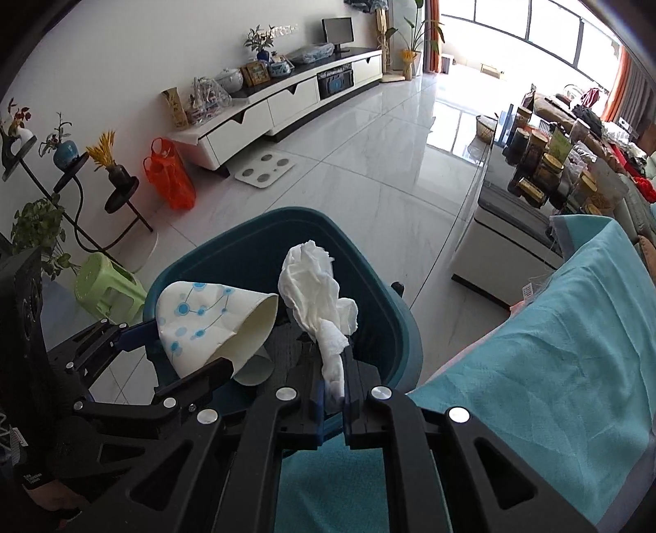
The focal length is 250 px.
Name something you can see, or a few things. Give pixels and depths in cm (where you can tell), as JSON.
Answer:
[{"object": "crumpled tissue", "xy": [316, 287], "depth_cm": 12.4}, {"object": "cloth-covered bench", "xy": [574, 369]}]

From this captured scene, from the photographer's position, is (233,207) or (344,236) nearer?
(344,236)

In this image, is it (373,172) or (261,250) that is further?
(373,172)

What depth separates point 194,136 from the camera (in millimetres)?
1028

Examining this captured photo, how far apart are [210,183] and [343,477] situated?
163.7 cm

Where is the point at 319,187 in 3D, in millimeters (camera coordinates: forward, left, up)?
(1223, 56, 498)

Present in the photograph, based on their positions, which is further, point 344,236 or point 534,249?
point 534,249

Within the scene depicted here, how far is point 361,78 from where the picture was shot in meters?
1.722

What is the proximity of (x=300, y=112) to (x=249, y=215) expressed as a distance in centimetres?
95.0

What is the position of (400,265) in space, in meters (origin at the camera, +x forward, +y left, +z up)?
(0.968, -0.279, 0.075)

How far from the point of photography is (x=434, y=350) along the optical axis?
0.791m

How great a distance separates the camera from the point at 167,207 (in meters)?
1.316

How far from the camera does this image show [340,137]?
1.463m

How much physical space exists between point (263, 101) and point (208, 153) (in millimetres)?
480

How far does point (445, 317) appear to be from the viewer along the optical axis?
33.18 inches

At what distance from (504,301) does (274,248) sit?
2.903ft

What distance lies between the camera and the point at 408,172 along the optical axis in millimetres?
1245

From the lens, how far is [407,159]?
1306mm
